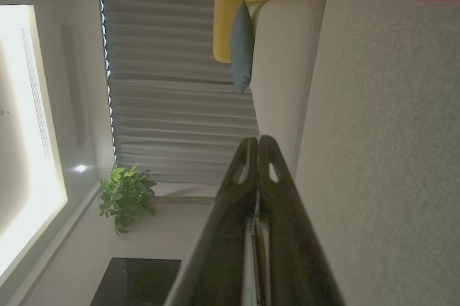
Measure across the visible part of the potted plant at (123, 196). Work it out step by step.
True size ≈ 75.8 cm
Endpoints: (100, 215), (149, 175)
Size in pixels = √((149 - 100)² + (215 - 175)²) = 63 px
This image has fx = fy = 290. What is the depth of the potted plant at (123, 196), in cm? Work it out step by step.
Depth = focal length · true size / size in pixels = 290 · 75.8 / 63 = 348.9 cm
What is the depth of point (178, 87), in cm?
392.4
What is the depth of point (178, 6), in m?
3.55
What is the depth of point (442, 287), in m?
0.16
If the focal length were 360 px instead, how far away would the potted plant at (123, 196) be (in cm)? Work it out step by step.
Depth = focal length · true size / size in pixels = 360 · 75.8 / 63 = 433.1 cm
